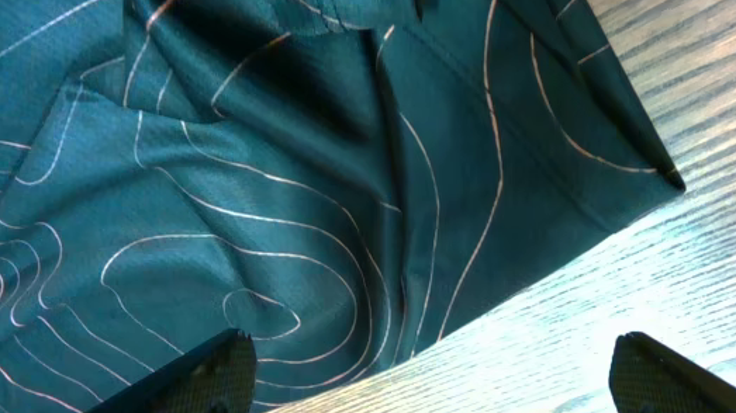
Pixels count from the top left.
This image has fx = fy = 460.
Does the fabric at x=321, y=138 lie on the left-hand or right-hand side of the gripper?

left

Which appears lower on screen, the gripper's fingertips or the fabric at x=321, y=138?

the gripper's fingertips

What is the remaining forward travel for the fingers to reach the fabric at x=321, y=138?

3.9 centimeters

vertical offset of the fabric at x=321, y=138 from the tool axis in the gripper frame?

3.4 centimeters up

